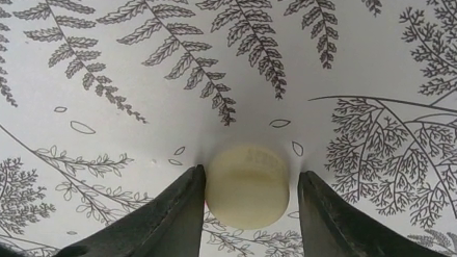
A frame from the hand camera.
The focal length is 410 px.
How far the fingers are from the pale yellow cap? -> 0.5 inches.
